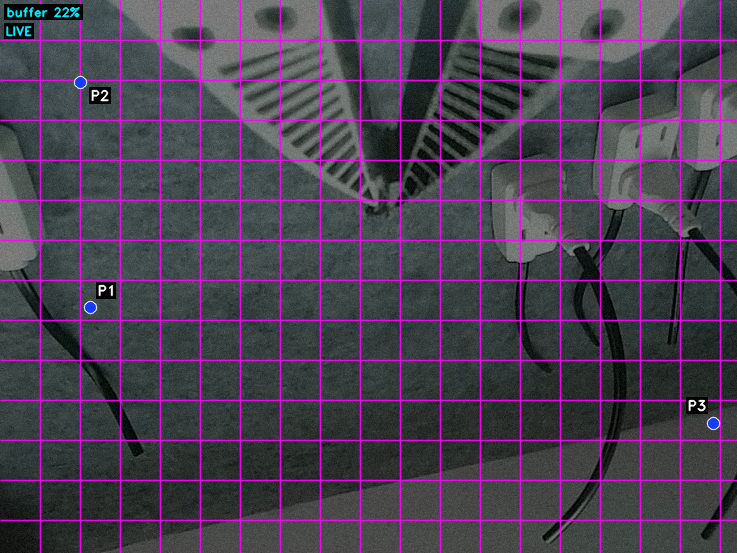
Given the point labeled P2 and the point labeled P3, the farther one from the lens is the point labeled P3.
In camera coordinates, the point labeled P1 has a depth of 247 mm.
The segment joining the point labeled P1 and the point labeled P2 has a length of 108 mm.
